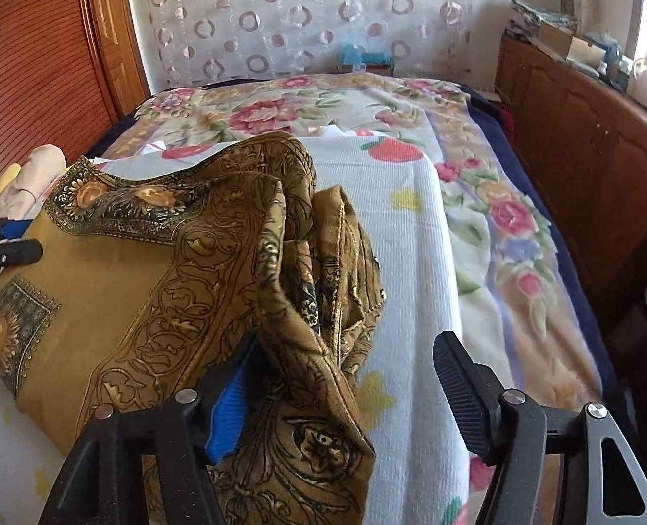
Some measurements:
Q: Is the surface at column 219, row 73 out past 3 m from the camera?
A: No
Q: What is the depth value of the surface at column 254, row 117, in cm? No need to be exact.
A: 96 cm
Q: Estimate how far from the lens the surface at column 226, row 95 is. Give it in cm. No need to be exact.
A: 113 cm
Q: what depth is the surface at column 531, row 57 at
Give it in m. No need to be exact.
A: 1.02 m
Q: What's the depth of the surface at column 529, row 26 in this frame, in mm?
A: 963 mm
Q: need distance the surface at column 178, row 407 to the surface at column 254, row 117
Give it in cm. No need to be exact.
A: 106 cm
